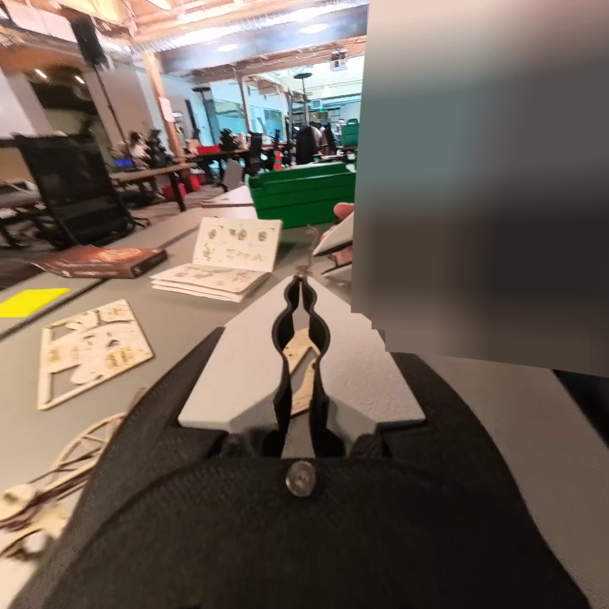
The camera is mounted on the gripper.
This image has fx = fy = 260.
[request] The grey worktop @ (184, 316) is how far from pixel (2, 130)?
[reply] The distance is about 26.2 feet.
[request] The grey worktop @ (184, 316) is how far from the camera?
[reply] Depth: 1.1 feet.
[request] what is distance between pixel (157, 149) and pixel (9, 569)
[reply] Just about 12.5 feet.
[request] Camera-wise, pixel (9, 569) or pixel (157, 149), which is closer?
[reply] I'd say pixel (9, 569).
[request] Estimate depth: pixel (84, 212).
[reply] Approximately 5.8 feet.
